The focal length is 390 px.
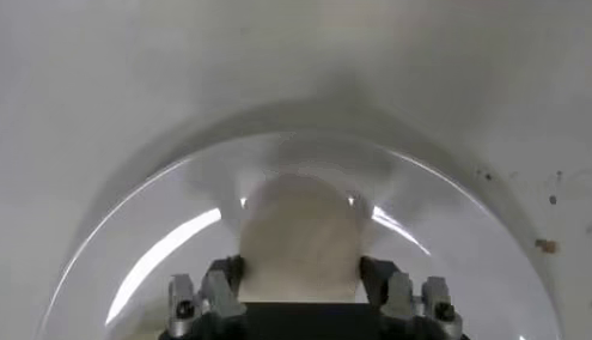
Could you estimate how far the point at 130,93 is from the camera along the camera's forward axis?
9.81 inches

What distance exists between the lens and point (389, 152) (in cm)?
22.8

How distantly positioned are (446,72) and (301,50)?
94 mm

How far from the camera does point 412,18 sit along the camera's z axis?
9.94 inches

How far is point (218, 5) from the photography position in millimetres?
250

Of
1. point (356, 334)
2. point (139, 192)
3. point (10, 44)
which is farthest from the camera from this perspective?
point (10, 44)

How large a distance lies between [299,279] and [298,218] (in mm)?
35

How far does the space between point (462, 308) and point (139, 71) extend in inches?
10.09

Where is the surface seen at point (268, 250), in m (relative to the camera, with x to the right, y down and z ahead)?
(-0.017, 0.048, 0.232)

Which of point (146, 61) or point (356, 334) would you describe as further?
point (146, 61)

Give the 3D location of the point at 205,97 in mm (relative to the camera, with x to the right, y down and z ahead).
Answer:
(-59, -46, 250)

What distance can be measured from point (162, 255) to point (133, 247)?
18 mm

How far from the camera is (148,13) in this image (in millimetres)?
249

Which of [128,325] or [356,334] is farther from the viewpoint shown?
[128,325]

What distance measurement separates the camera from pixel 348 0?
25.1 centimetres

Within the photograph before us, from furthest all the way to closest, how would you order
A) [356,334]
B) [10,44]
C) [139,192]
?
[10,44] > [139,192] > [356,334]

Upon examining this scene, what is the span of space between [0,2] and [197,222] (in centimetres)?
19.3

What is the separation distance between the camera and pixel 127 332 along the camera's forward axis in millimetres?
238

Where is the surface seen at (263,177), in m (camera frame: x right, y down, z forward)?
(-0.019, 0.005, 0.233)

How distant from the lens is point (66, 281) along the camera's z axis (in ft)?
0.731

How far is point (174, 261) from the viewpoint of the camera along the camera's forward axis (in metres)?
0.239

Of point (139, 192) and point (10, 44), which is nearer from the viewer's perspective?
point (139, 192)

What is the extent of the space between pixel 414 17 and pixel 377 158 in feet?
0.320
